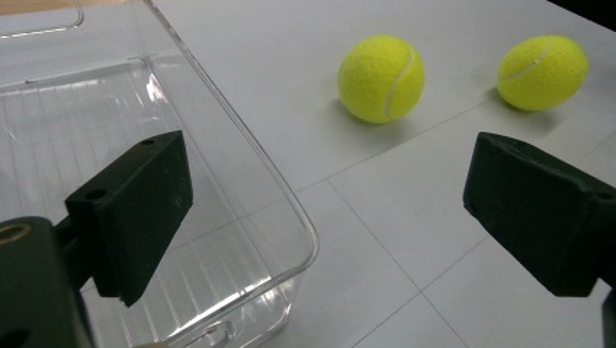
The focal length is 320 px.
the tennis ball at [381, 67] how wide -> About 6.1 cm
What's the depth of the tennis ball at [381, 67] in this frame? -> About 21.6 cm
